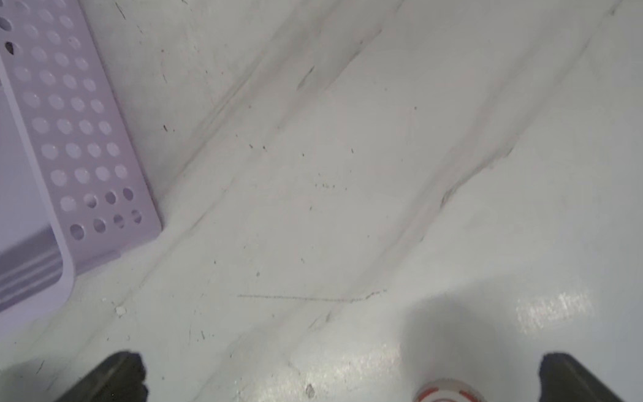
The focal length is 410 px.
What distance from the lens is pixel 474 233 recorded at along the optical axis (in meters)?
0.234

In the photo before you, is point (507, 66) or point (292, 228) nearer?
point (507, 66)

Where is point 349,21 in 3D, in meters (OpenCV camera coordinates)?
(0.017, -0.102, 0.238)

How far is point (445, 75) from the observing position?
226 mm

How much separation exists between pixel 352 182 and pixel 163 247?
5.57 inches

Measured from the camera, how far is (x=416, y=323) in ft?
0.822

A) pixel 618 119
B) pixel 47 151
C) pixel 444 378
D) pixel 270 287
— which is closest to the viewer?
pixel 618 119

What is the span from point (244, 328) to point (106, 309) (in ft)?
0.362

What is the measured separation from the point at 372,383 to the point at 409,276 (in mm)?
66

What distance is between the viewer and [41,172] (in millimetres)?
216

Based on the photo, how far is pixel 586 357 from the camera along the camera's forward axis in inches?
8.86

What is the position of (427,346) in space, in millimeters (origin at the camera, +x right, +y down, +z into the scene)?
(62, 77, 250)

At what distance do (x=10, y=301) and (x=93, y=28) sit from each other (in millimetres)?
209

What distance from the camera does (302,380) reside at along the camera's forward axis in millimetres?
278

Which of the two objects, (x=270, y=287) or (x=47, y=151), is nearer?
(x=47, y=151)

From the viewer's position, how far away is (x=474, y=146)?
0.227 m

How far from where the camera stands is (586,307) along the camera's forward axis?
22.1 cm

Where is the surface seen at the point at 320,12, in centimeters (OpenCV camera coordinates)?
(-0.1, -10.9, 24.2)

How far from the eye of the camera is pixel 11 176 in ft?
1.082

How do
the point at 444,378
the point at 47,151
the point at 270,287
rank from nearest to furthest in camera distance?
the point at 47,151 → the point at 444,378 → the point at 270,287

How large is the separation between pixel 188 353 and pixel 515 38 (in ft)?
0.917

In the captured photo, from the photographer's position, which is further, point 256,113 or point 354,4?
point 256,113
